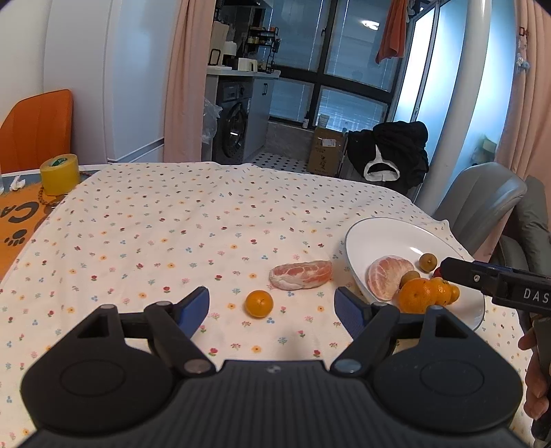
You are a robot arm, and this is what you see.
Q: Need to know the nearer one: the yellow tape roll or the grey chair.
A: The yellow tape roll.
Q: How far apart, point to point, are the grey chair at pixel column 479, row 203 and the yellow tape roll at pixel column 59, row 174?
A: Roughly 1389 millimetres.
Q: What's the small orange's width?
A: Roughly 25 millimetres.
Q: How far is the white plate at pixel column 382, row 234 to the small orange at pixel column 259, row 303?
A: Roughly 210 millimetres.
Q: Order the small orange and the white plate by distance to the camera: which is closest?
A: The small orange.
